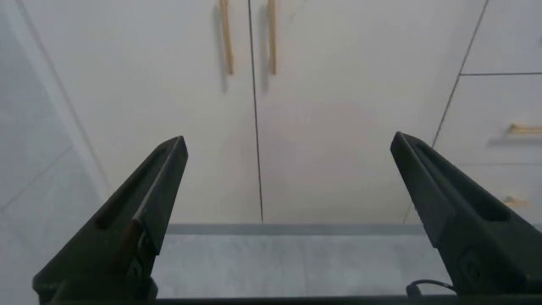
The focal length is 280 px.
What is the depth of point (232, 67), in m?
0.52
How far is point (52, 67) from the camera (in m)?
0.52
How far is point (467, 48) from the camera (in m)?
0.52
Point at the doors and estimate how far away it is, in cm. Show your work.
Pixel: (340, 101)
Edge pixels: (258, 111), (443, 111)
Apparent span = 443 - 258 = 185 px
True span ≈ 40.0 cm
Depth = focal length × true span / apparent span = 280 × 40.0 / 185 = 60.5 cm
